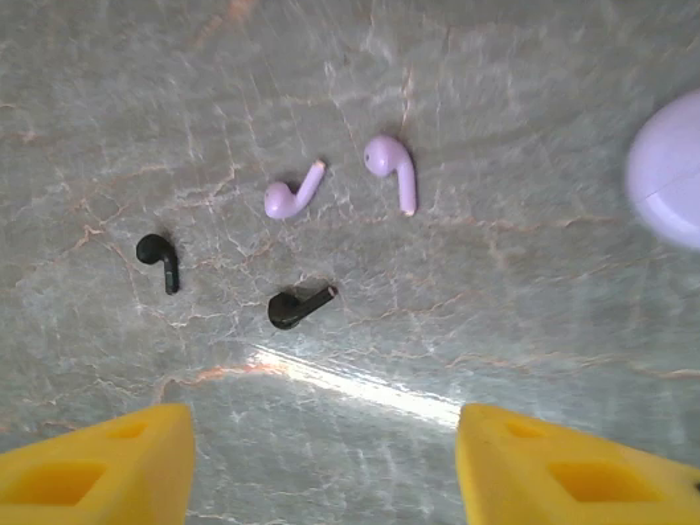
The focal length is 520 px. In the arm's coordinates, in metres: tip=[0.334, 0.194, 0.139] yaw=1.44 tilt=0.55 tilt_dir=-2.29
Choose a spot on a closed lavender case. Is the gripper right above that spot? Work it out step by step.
Closed lavender case: pixel (695, 171)
Where the gripper would land: (468, 277)
Gap right in the picture ~ 0.067 m
Gap up in the picture ~ 0.042 m
Picture right, in the arm's axes = (cos(yaw), sin(yaw)) = (cos(1.44), sin(1.44)) = (0.130, 0.991)
Picture up, in the arm's axes = (-sin(yaw), cos(yaw)) = (-0.991, 0.130)
Move = gap right * picture right + gap up * picture up = 0.067 * (0.130, 0.991) + 0.042 * (-0.991, 0.130) = (-0.033, 0.072) m
Target = tip + move = (0.334, 0.194) + (-0.033, 0.072) = (0.301, 0.266) m
Length of the move = sqrt((-0.033)**2 + 0.072**2) = 0.079 m
Lined up (within 0.02 m)? 0.079 >= 0.02, so no
